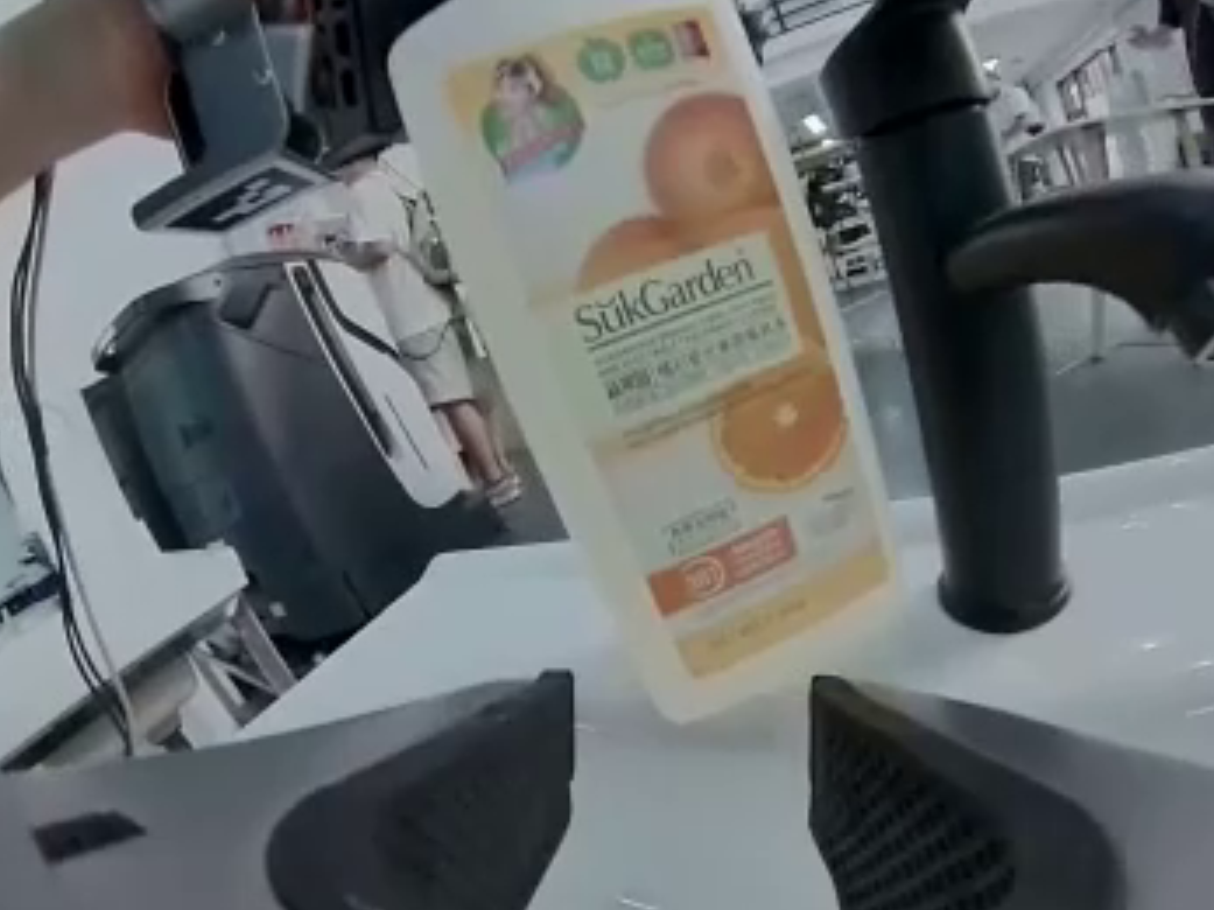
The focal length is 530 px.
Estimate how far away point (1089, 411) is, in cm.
123.1
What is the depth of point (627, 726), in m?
0.177
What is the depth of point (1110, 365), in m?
1.423
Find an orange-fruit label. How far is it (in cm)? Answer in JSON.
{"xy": [655, 309], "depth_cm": 13.5}
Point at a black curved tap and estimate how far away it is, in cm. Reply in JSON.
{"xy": [1002, 222], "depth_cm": 10.1}
